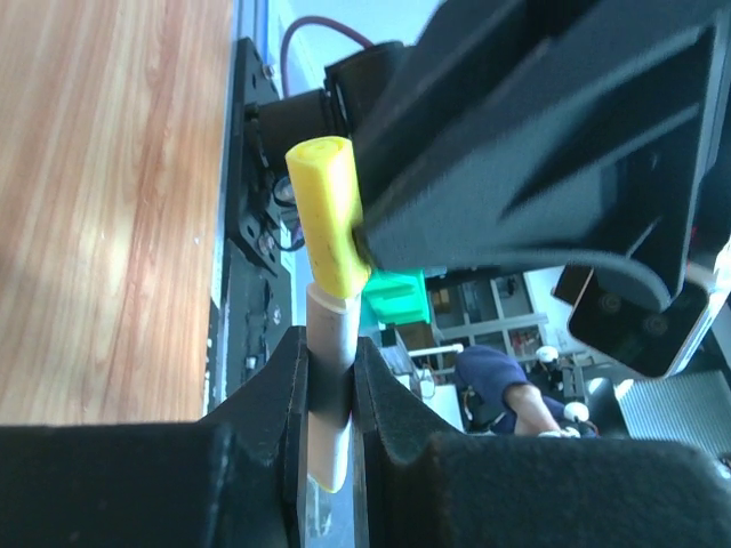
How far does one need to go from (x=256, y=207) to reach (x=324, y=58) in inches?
16.05

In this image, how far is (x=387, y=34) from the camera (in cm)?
64.1

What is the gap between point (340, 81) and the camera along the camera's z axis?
12.85 inches

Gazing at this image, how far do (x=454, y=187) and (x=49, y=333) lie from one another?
0.14m

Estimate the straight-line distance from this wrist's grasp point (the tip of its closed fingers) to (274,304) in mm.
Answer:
207

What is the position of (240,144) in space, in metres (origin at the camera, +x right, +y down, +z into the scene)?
(-0.088, -0.091, 0.340)

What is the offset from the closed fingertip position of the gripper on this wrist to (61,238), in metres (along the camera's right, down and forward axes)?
(-0.098, -0.033, 0.020)

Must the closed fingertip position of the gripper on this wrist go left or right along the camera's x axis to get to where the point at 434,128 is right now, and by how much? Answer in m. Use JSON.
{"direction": "right", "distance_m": 0.026}

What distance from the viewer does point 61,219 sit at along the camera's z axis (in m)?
0.17

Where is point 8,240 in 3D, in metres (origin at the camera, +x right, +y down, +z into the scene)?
(-0.112, -0.011, 0.146)

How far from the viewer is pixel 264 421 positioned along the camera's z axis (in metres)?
0.08

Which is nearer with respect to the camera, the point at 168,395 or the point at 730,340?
the point at 168,395

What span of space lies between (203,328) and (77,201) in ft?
0.32

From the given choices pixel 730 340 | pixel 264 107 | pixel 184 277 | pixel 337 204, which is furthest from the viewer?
pixel 730 340

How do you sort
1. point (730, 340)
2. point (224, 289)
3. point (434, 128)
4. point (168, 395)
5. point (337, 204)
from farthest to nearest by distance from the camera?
point (730, 340)
point (224, 289)
point (168, 395)
point (434, 128)
point (337, 204)

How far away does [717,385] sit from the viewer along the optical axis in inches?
153.59

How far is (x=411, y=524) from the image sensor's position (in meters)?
0.04

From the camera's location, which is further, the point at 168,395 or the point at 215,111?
the point at 215,111

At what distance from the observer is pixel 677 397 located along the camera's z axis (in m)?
3.91

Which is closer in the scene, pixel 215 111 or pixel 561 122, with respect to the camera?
pixel 561 122

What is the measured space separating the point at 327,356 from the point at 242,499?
0.227ft

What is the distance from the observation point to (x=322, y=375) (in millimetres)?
112

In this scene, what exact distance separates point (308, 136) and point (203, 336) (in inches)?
6.58

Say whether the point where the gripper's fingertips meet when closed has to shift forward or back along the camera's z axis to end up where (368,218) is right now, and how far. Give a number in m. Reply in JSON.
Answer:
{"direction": "back", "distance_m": 0.058}

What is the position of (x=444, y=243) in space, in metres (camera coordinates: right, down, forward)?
(0.016, -0.006, 0.100)

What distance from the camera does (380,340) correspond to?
751 mm
